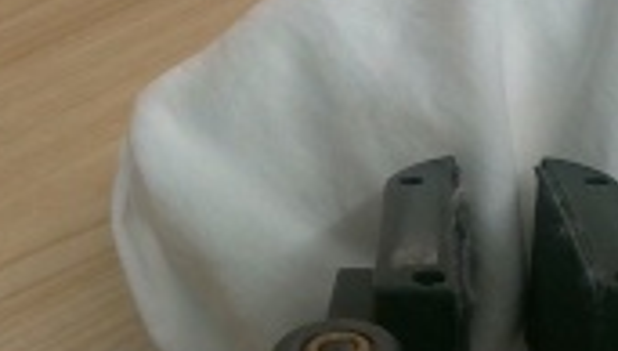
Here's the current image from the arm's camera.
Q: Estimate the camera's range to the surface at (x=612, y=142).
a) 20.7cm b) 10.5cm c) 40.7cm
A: b
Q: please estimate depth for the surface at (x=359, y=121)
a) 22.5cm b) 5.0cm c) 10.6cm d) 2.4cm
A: c
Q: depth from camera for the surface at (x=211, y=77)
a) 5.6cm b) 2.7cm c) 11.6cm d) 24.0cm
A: c
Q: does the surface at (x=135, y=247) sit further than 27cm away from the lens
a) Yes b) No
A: b
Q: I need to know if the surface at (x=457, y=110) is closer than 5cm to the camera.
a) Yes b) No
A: b
